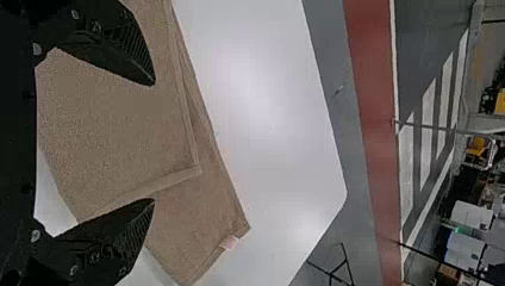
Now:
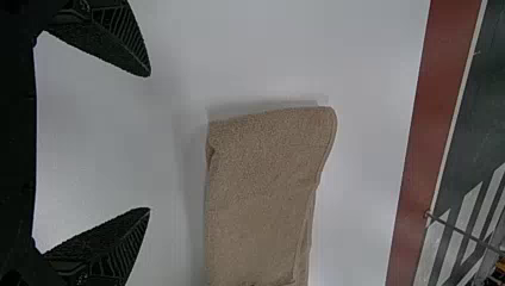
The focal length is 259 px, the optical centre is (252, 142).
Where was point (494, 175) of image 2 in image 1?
[444, 68]
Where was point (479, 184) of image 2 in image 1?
[432, 81]
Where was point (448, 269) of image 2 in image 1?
[427, 167]
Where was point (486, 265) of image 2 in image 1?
[458, 153]
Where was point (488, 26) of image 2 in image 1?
out of view
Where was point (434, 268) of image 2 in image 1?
[414, 171]
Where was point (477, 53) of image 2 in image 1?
out of view
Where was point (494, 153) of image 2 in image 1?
[438, 48]
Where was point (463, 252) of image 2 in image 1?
[436, 148]
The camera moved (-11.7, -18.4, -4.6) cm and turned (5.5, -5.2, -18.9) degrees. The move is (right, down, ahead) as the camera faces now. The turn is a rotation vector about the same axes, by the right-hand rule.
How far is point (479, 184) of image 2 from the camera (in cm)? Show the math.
Match in image 1: (432, 81)
Lens distortion: small
Corrected for the turn = (432, 81) rotated by (-5.5, 5.2, 18.9) degrees = (474, 172)
Parallax in y = 172 - 184 = -12 px
Pixels from centre = 172 - 142 = 30 px
Depth = (focal length * move down - pixels from centre * move ahead) / parallax = (259 * (-18.4) - 30 * (-4.6)) / (-12) = (-4765.6 - (-138)) / (-12) = -4627.6 / (-12) = 385.6 cm
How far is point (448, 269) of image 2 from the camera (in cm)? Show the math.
Match in image 1: (427, 167)
Lens distortion: small
Corrected for the turn = (427, 167) rotated by (-5.5, 5.2, 18.9) degrees = (444, 260)
Parallax in y = 260 - 269 = -9 px, too small to triangulate
Depth ~ 444.1 cm
